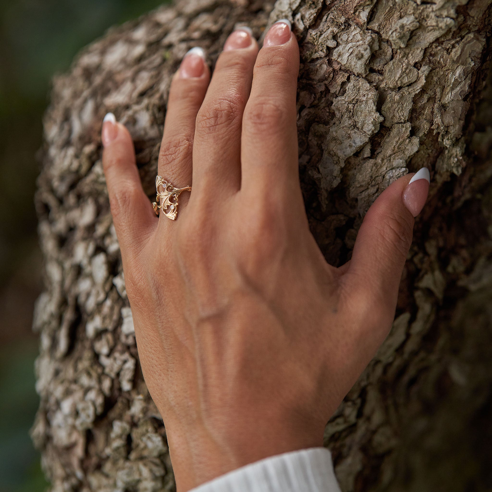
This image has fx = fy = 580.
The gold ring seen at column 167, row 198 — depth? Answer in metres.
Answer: 0.218 metres
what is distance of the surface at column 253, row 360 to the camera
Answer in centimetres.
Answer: 19.2 centimetres
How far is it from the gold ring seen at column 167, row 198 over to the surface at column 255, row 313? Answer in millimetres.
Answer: 58 millimetres
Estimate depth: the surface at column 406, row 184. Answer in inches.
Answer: 8.3 inches
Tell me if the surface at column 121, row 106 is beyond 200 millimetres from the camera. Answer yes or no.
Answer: Yes
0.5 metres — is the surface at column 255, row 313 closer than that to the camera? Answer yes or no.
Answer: Yes
